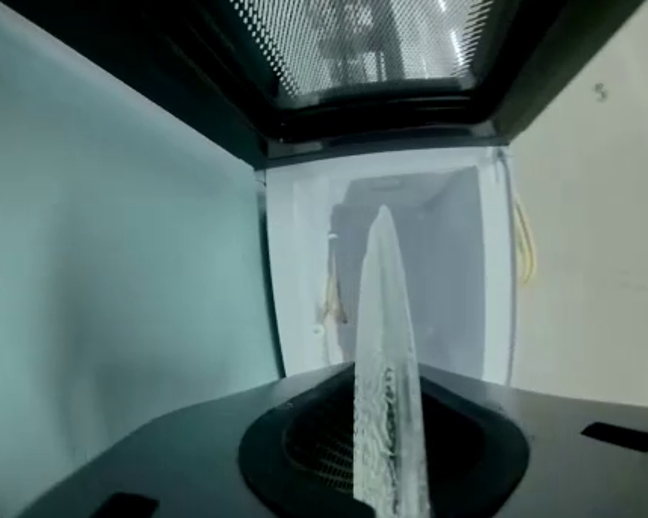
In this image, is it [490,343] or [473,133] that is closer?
[473,133]

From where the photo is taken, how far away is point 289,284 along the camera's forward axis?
22.8 centimetres

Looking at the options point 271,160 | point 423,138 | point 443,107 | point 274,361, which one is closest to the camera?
point 443,107

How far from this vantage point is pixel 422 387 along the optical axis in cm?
7.9

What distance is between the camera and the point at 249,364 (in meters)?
0.212

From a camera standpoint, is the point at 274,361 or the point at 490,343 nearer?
the point at 490,343

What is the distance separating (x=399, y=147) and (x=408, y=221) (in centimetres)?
27.5

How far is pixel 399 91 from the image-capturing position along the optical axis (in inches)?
4.80

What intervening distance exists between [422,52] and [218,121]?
0.417ft

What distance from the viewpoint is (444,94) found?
4.58 inches

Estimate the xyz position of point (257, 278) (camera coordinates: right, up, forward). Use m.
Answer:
(-0.069, -0.020, 0.240)

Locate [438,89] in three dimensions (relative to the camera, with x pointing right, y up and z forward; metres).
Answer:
(0.070, 0.111, 0.114)

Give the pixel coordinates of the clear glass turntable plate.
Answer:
(388,425)

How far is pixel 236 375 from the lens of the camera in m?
0.194

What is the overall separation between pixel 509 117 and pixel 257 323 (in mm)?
280

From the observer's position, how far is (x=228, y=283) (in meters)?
0.203

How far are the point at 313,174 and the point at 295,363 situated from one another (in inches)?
7.56

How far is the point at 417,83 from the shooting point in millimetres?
113
